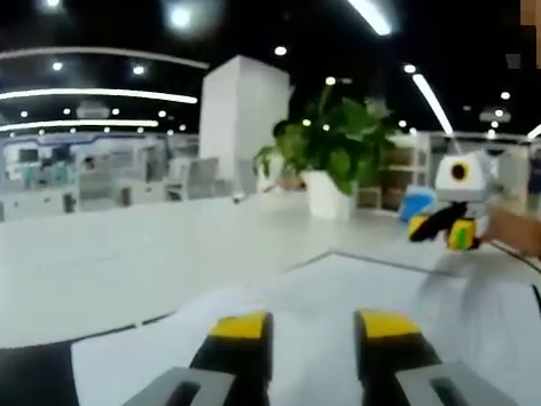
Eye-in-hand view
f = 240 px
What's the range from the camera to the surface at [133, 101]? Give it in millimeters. Around 4384 millimeters.
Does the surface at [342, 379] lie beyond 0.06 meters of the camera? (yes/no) Yes.
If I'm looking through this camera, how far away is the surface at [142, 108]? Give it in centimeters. Depth: 455.5 centimeters.
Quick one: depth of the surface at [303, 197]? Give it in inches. It's roughly 43.6 inches from the lens.
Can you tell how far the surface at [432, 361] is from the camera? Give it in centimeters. It's roughly 6.0 centimeters from the lens.
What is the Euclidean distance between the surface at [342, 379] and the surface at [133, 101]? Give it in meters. I'd say 5.731 meters.
